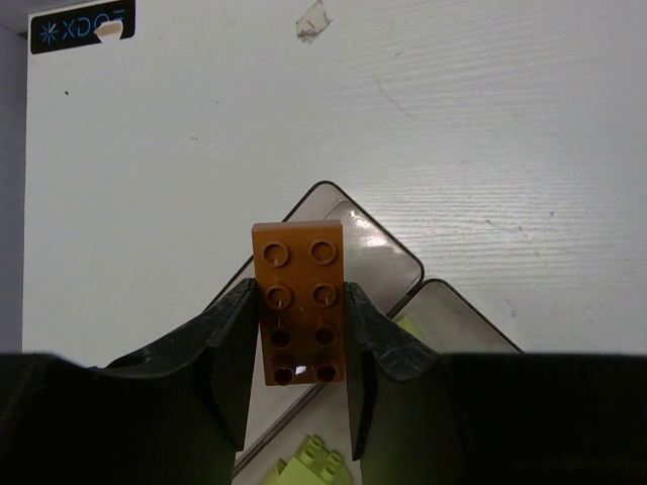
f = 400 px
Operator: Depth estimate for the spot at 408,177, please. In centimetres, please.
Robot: 26.7
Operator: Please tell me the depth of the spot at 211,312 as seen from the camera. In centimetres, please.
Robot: 10.8
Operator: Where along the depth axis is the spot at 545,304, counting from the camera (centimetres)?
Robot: 24.3
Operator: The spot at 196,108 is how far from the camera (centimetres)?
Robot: 31.0
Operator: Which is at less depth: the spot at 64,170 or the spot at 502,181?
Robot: spot at 502,181
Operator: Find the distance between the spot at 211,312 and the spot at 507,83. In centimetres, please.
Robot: 24.4
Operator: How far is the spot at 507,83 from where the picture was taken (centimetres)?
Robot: 25.3
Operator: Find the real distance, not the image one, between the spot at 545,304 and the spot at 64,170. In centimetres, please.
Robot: 38.8
